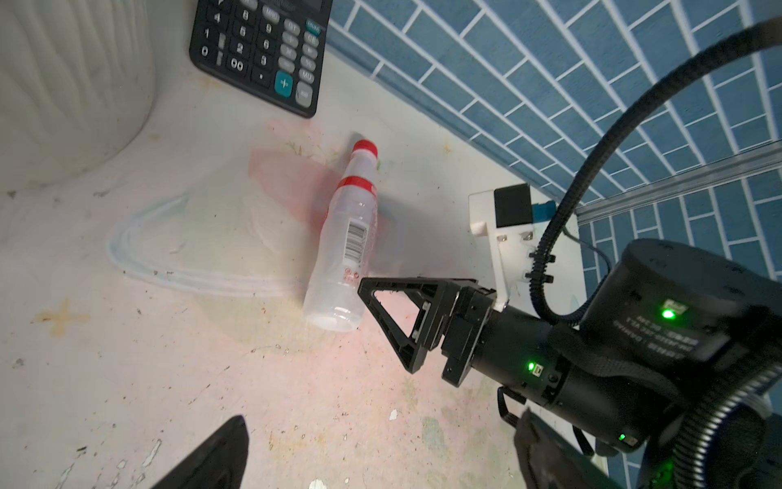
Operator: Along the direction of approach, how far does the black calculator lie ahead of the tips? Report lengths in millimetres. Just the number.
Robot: 280
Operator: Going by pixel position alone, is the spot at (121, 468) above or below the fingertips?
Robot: below
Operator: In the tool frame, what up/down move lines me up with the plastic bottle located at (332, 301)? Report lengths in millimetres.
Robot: down 40
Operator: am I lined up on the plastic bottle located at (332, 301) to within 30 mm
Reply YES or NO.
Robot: NO
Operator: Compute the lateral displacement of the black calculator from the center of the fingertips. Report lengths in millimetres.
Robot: left 120
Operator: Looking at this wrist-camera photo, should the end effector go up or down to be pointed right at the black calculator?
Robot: up
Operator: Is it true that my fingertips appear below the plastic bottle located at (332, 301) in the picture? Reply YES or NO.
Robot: YES
